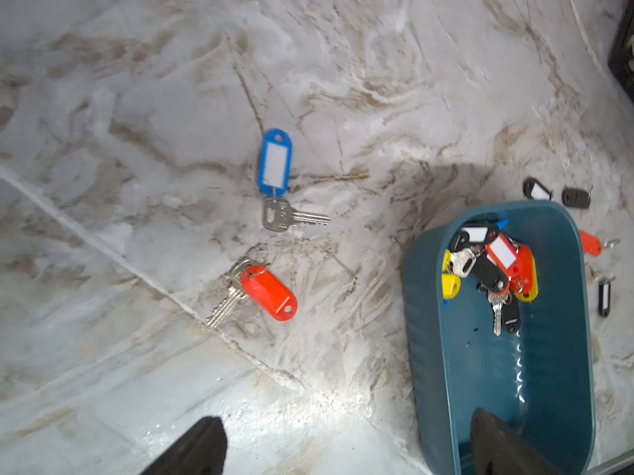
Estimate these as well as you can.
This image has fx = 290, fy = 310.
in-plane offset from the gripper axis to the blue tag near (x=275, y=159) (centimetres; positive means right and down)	-5.5, -5.8
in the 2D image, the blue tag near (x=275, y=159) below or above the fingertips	above
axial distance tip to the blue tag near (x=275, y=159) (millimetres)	160
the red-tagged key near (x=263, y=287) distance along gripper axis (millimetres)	117
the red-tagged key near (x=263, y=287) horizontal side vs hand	left
